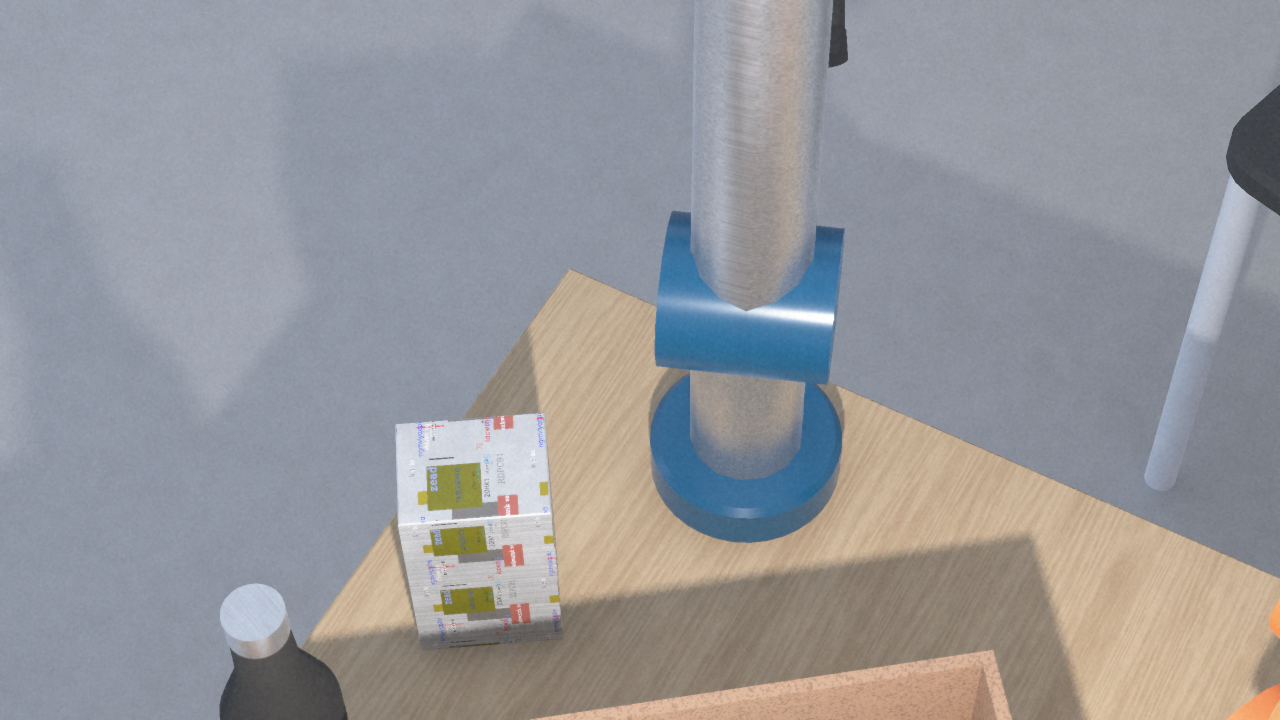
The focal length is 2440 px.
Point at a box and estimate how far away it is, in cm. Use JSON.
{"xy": [478, 530], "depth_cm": 126.0}
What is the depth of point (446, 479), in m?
1.26
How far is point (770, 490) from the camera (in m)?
1.38
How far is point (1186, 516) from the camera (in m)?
2.17
